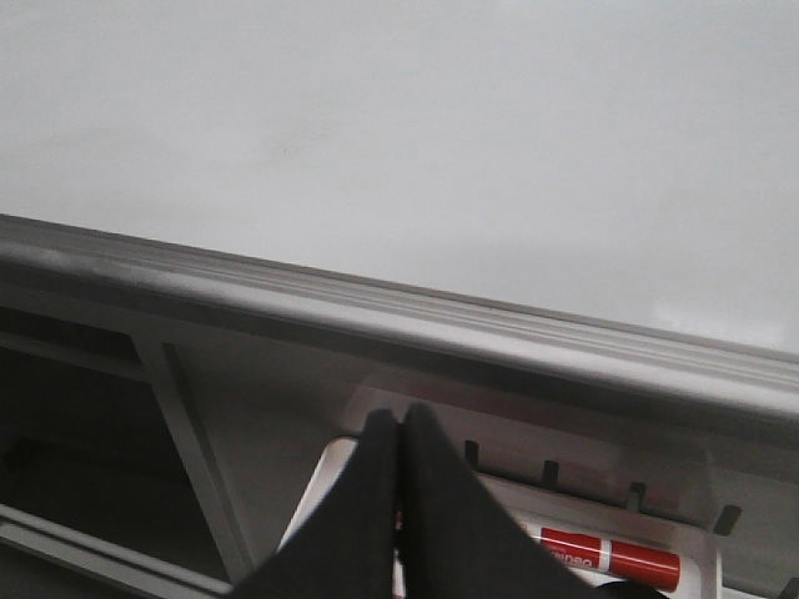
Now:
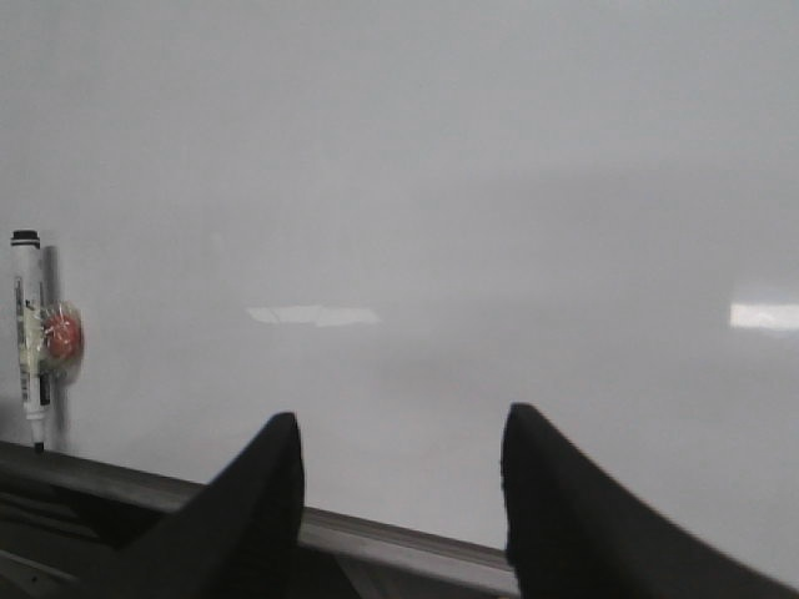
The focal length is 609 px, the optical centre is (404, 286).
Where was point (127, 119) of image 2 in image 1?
out of view
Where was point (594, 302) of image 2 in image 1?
out of view
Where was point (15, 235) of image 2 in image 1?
out of view
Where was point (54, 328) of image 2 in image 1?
out of view
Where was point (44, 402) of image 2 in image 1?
out of view
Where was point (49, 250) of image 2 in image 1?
out of view
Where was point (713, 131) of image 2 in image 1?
out of view
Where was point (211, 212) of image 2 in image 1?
out of view
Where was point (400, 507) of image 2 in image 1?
[218, 199]
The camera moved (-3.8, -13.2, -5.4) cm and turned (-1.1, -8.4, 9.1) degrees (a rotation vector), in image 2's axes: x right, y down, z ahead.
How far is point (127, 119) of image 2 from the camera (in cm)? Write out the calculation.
Match in image 1: out of view, so can't triangulate
Depth by eye ≈ 36.3 cm
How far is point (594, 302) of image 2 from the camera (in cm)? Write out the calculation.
Match in image 1: out of view, so can't triangulate
Depth by eye ≈ 24.7 cm
